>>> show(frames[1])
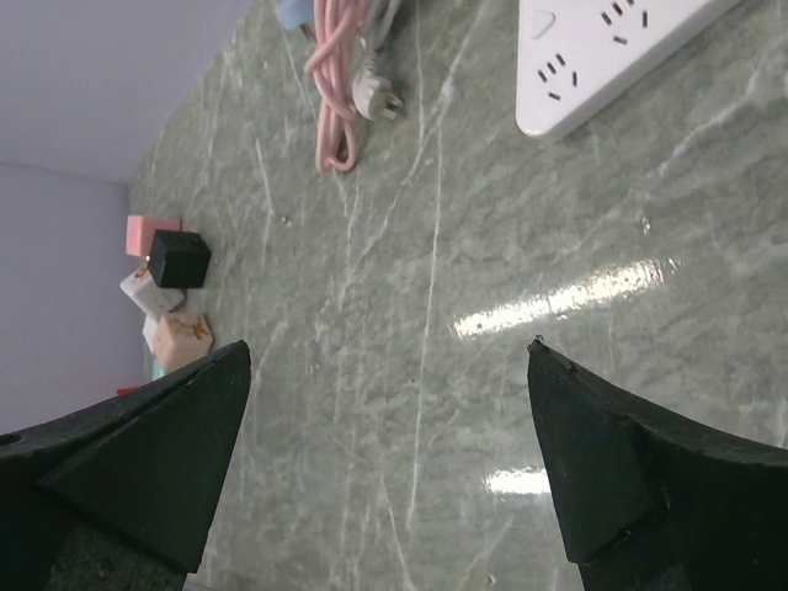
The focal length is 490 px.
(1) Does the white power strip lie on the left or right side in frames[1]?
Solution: Right
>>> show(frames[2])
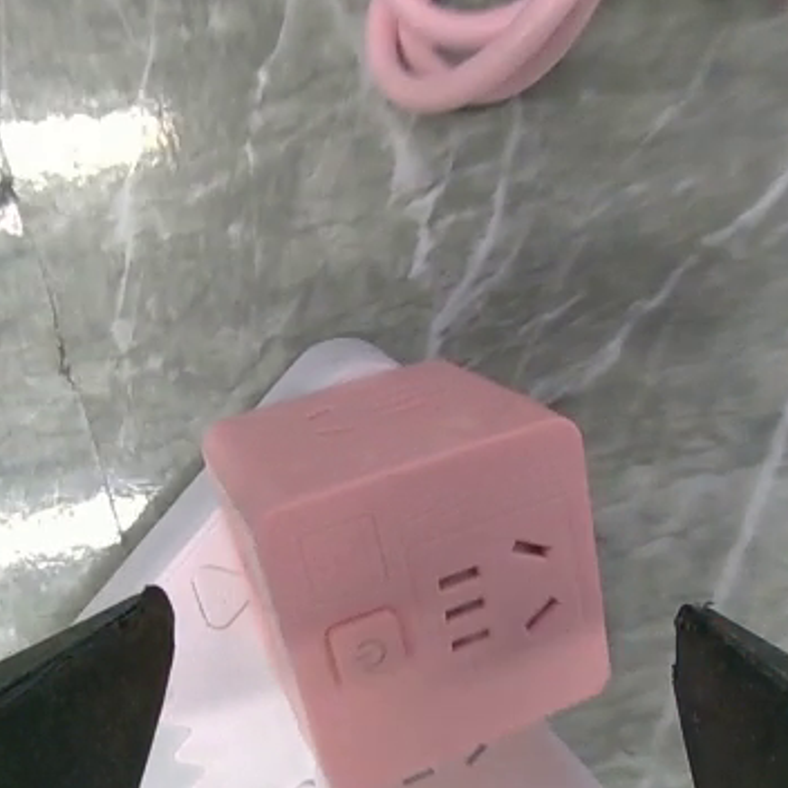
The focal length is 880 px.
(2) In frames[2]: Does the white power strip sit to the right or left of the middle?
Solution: Left
